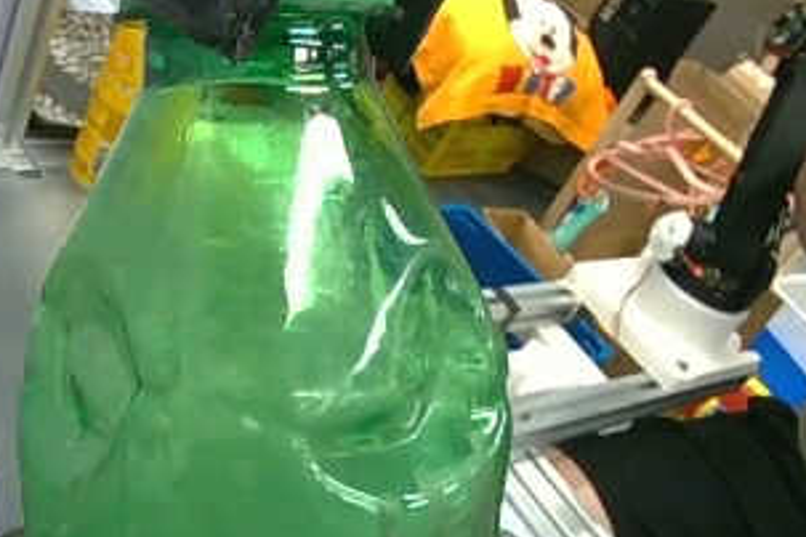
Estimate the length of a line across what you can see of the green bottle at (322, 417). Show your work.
True size ~ 5.7 cm
Edges: (19, 417), (512, 417)
Size in the image = 512 - 19 = 493 px
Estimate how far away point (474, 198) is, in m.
2.80
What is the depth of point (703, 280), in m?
0.93
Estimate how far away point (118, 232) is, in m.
0.11
